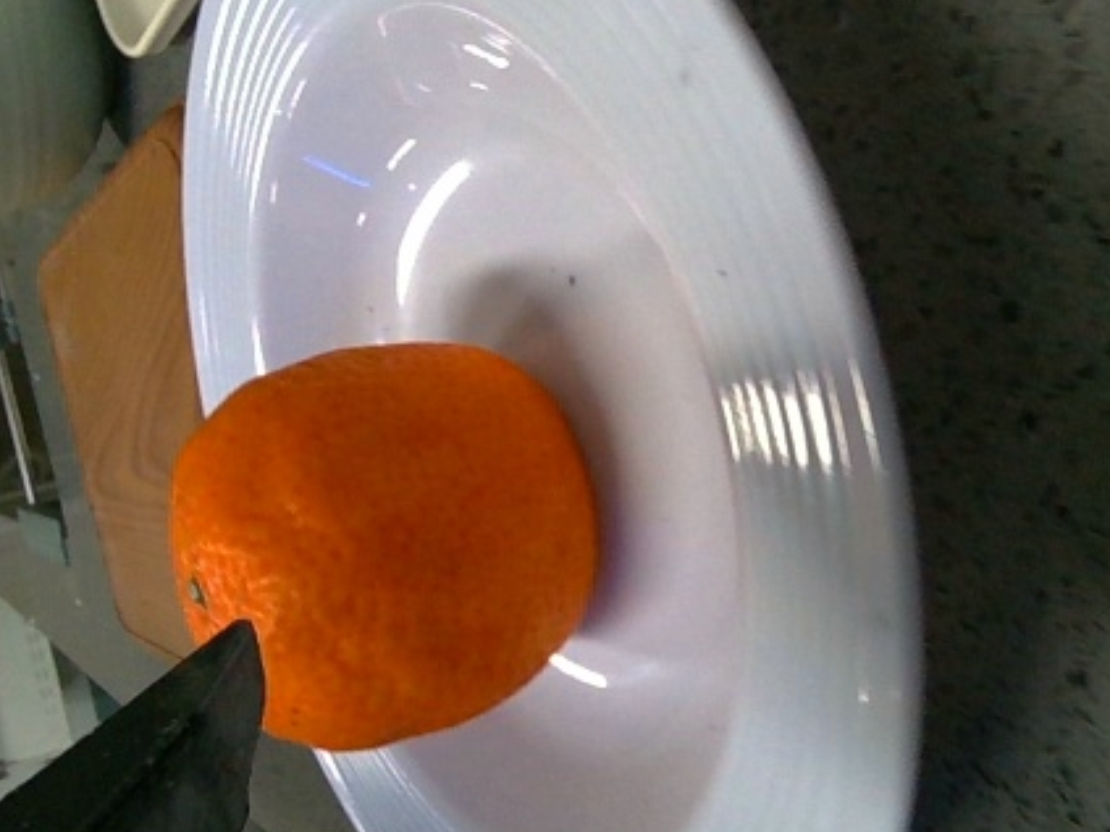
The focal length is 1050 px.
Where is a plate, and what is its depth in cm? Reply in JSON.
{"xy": [489, 114], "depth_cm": 17.7}
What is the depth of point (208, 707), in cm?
8.7
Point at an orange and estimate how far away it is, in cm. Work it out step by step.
Location: (384, 505)
Opposite edges: (179, 594), (588, 488)
Apparent size = sqrt((588 - 179)^2 + (594 - 488)^2) = 423 px
Physical size: about 6.9 cm
Depth = focal length * physical size / apparent size = 1050 * 6.9 / 423 = 17.1 cm
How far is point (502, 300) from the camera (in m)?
0.20
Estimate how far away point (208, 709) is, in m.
0.09
